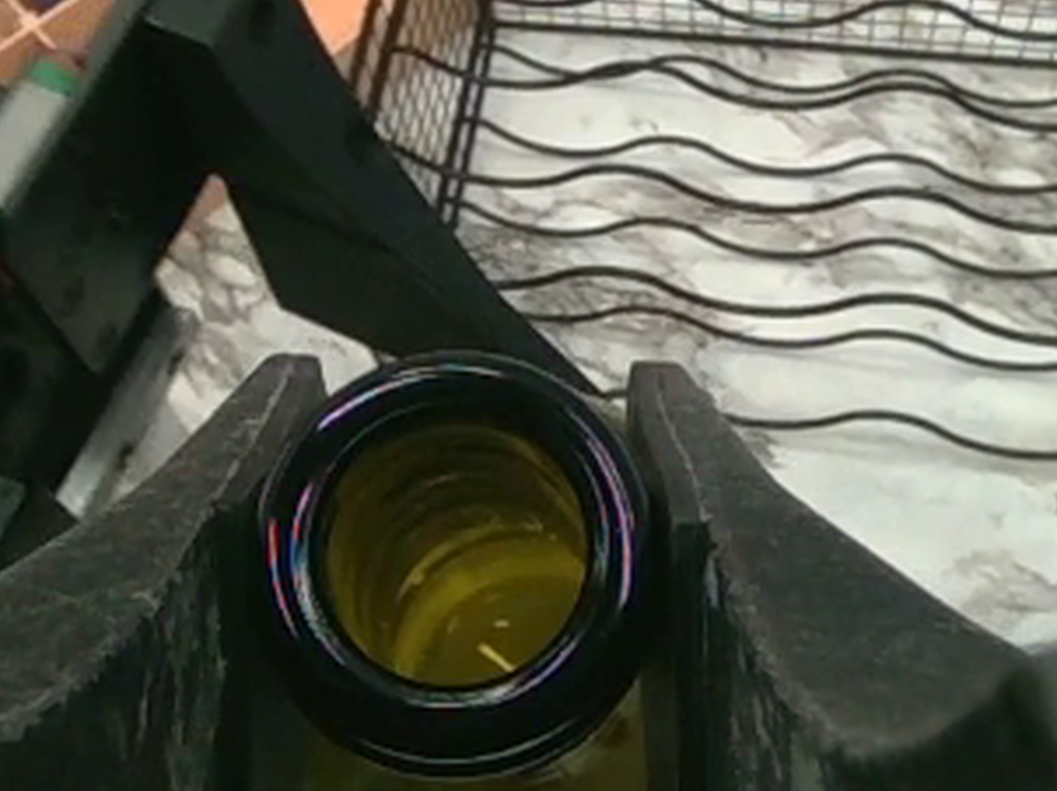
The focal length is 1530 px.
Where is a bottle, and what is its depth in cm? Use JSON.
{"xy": [453, 502], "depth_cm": 12.2}
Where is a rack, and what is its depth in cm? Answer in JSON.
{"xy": [908, 110], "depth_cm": 64.9}
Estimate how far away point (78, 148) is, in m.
0.218
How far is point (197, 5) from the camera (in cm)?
22.2
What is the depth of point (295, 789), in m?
0.123
